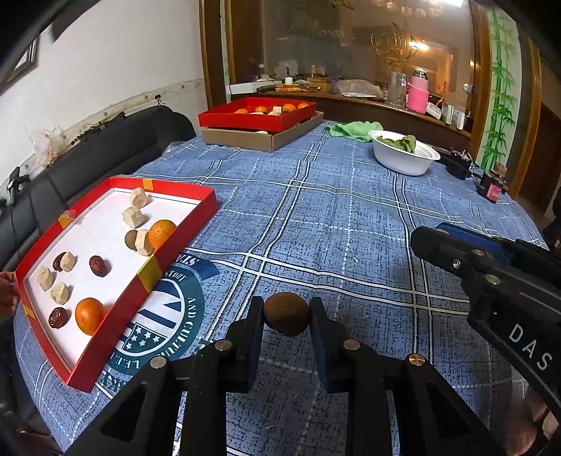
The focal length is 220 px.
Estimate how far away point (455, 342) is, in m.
0.125
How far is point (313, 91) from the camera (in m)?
0.770
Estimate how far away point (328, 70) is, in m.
0.784
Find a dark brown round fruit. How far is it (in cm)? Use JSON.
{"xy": [286, 318], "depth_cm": 10.5}
